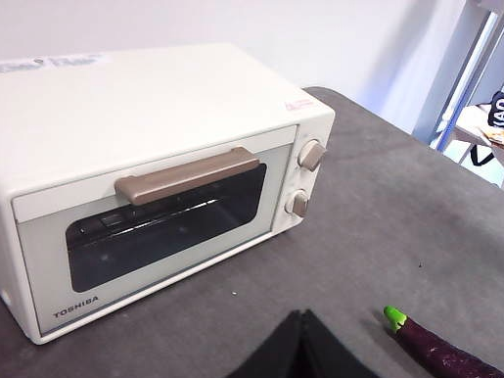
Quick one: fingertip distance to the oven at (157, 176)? 29.0 cm, roughly.
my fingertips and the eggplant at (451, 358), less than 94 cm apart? yes
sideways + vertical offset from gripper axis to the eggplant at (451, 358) You'd move 17.1 cm right and 23.9 cm down.
